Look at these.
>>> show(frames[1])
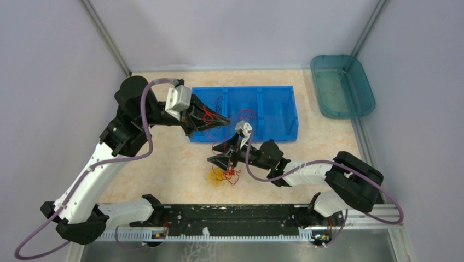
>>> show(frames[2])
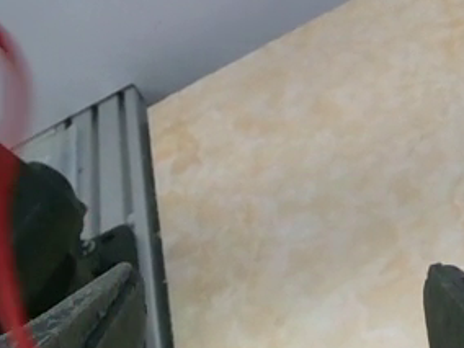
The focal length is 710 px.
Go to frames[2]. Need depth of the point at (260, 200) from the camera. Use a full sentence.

The camera is separated from the point at (260, 200) by 49.9 centimetres.

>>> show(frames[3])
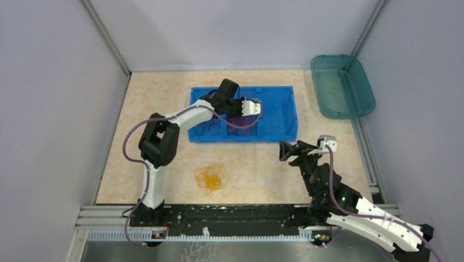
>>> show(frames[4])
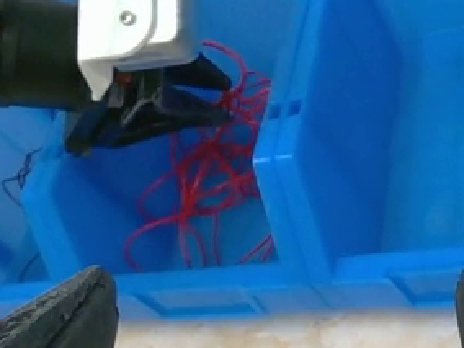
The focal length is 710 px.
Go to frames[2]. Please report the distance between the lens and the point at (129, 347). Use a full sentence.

The point at (129, 347) lies at roughly 13.4 centimetres from the camera.

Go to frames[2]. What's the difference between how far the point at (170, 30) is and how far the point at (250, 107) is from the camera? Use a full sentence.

With the point at (250, 107) set to zero depth, the point at (170, 30) sits at 9.6 centimetres.

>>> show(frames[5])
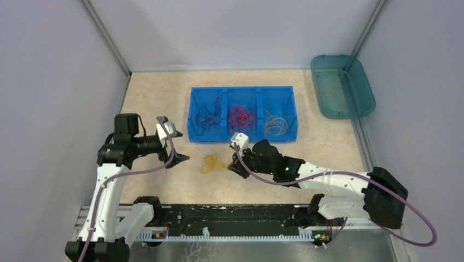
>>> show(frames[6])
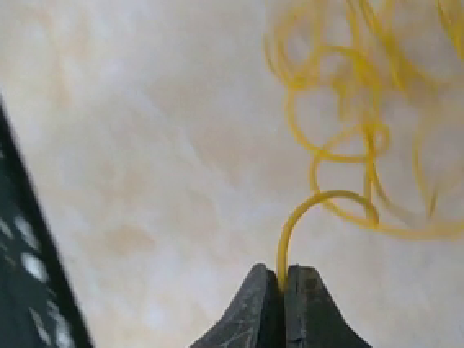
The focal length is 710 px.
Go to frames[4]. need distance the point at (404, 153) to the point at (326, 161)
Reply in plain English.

Straight-line distance, the point at (404, 153) to the point at (326, 161): 10.6 centimetres.

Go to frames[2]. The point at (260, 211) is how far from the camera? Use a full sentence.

Measured from the camera, the point at (260, 211) is 49.0 centimetres away.

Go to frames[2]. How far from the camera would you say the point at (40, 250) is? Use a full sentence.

In camera coordinates, the point at (40, 250) has a depth of 38.5 centimetres.

